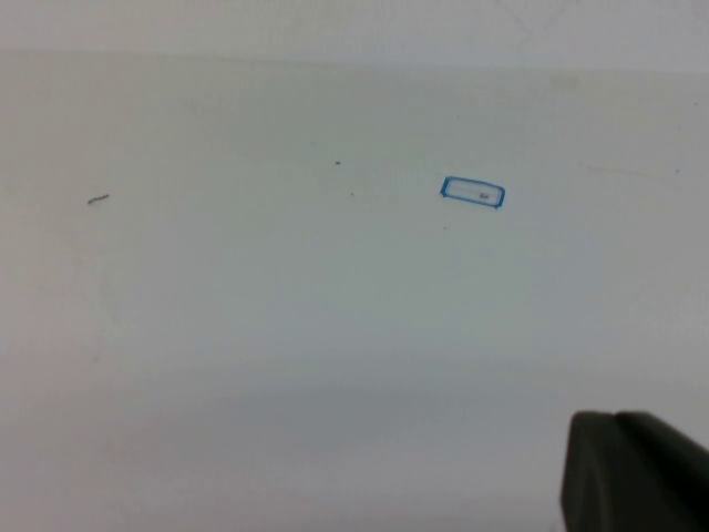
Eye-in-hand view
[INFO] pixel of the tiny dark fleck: <95, 200>
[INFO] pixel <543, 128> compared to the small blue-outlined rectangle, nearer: The small blue-outlined rectangle
